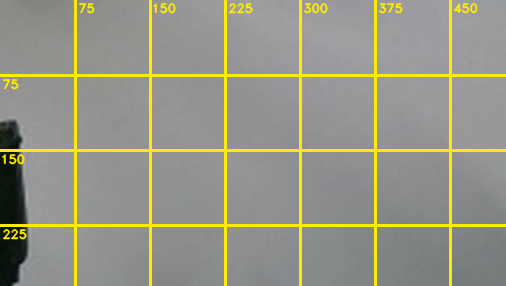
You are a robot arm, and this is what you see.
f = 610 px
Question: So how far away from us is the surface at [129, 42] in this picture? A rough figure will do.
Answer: Approx. 21 centimetres

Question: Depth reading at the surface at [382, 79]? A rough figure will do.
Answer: Approx. 20 centimetres

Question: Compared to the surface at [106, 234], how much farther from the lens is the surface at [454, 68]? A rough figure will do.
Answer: Approx. 3 centimetres

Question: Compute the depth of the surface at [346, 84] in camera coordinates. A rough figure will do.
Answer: Approx. 20 centimetres

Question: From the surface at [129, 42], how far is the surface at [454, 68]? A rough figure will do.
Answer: Approx. 11 centimetres

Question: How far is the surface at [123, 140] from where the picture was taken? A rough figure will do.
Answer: Approx. 19 centimetres

